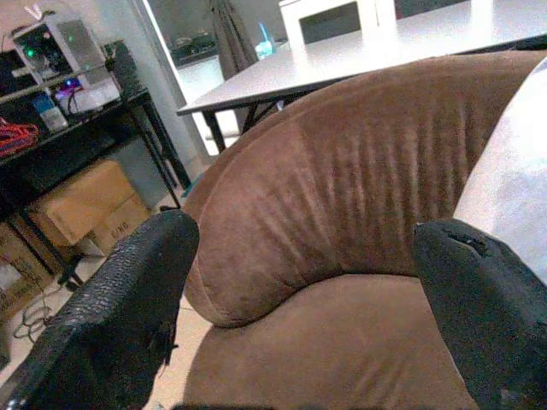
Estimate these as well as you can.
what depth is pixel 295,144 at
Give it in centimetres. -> 68.8
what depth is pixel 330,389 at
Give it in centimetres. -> 51.3
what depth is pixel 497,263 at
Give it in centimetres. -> 7.0
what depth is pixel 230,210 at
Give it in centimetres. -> 65.8
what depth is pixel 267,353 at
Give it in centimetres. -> 61.5
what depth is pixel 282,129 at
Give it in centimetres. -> 70.3
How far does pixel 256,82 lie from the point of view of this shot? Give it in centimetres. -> 100.9
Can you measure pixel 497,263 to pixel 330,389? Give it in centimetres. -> 51.6
